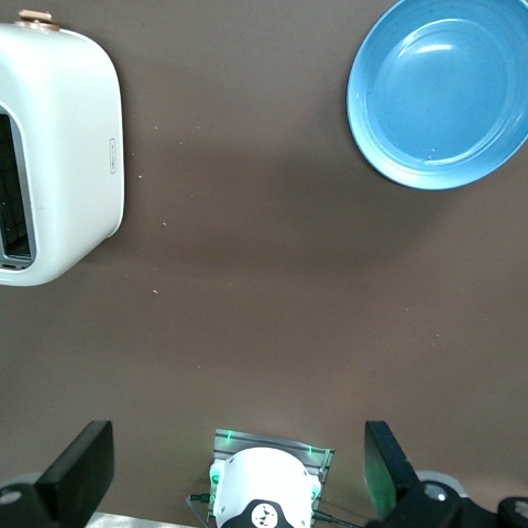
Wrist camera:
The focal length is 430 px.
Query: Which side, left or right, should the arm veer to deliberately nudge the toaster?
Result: Left
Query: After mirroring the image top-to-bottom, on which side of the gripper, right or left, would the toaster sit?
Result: Left
